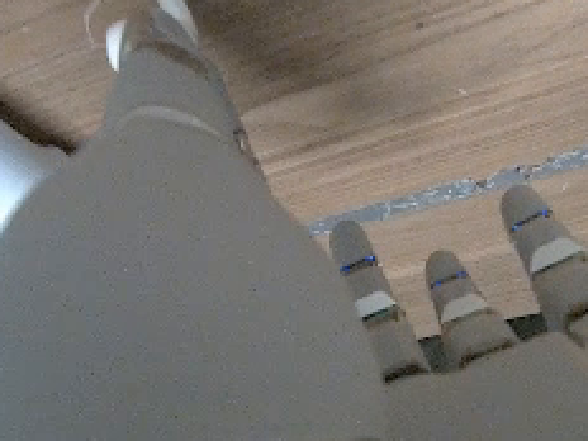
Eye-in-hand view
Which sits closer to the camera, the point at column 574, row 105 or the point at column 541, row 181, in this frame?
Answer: point at column 574, row 105
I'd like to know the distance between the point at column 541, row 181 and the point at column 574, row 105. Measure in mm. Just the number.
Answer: 61
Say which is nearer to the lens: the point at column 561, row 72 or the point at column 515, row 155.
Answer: point at column 561, row 72
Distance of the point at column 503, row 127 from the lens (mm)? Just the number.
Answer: 248
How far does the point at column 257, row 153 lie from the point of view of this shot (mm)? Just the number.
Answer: 249
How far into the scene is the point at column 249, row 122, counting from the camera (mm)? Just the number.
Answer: 230
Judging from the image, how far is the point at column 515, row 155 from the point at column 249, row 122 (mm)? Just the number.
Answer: 132
